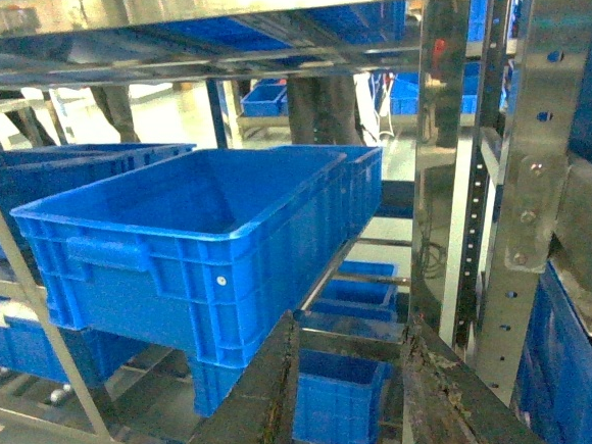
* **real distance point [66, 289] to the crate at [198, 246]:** 24 centimetres
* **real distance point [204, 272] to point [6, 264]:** 60 centimetres
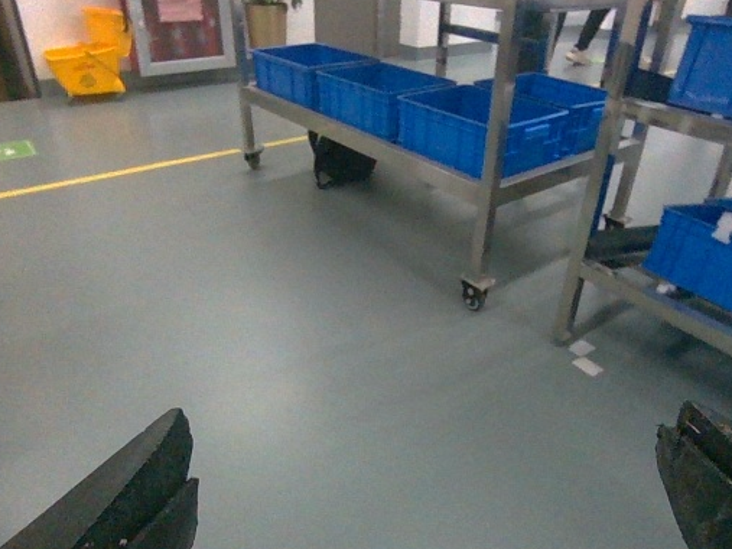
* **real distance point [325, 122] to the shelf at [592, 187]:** 109 centimetres
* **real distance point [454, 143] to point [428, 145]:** 11 centimetres
